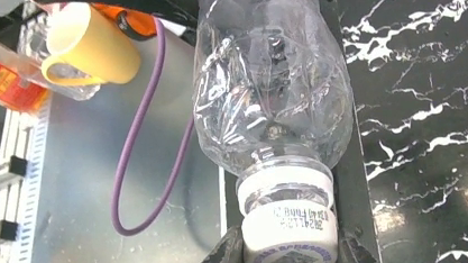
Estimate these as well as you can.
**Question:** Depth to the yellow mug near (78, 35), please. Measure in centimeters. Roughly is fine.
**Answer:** 56

